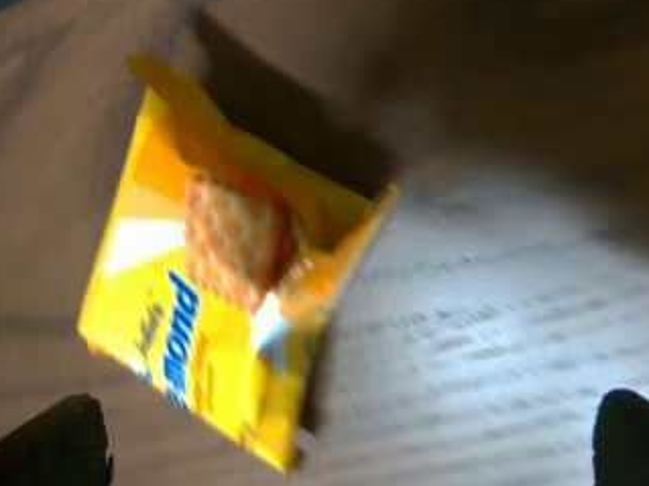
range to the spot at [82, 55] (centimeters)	16
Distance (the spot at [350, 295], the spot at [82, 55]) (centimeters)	9
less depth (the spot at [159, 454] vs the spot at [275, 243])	spot at [275, 243]
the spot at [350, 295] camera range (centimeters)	15
